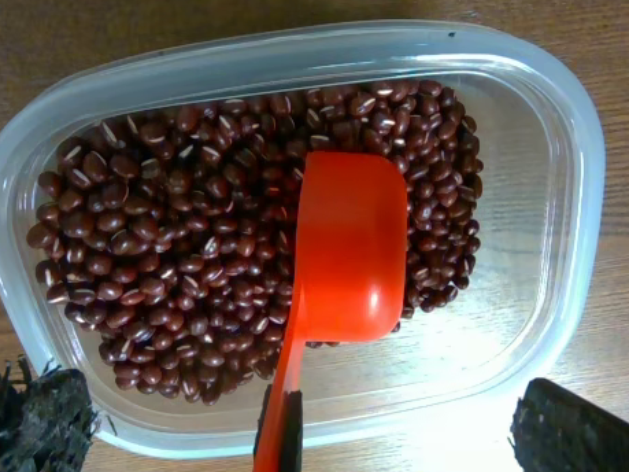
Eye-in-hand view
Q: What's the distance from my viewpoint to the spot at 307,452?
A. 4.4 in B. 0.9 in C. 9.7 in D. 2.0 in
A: C
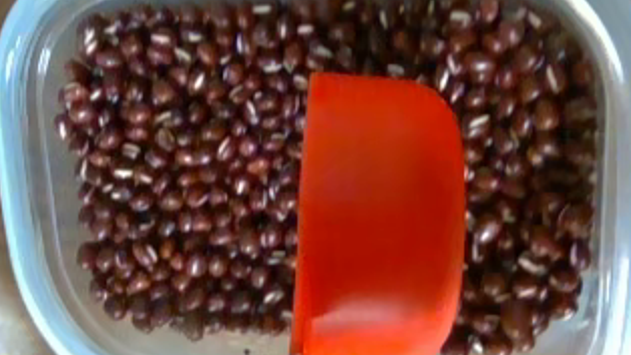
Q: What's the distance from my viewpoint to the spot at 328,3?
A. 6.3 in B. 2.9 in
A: A
